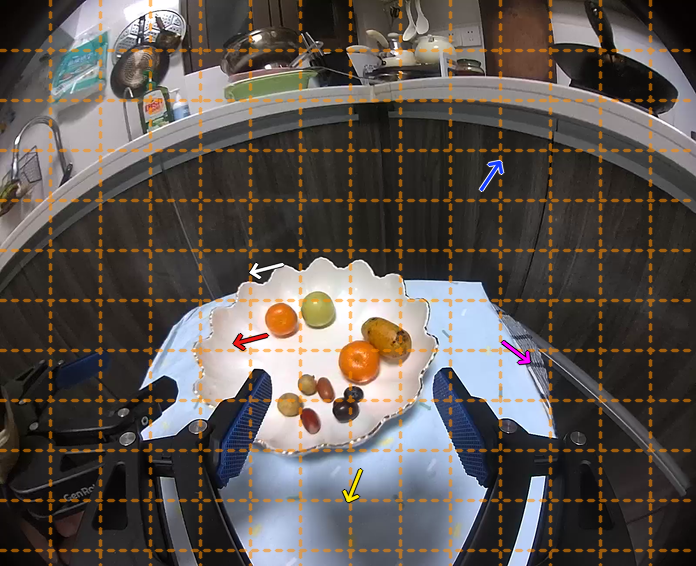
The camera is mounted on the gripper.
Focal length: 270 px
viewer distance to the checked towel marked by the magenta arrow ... 29.2 centimetres.
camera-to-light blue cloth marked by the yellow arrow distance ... 20.3 centimetres.
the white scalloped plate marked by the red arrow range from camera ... 33.6 centimetres.
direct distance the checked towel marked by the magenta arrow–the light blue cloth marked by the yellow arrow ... 27.5 centimetres.
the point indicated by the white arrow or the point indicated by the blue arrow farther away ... The point indicated by the white arrow.
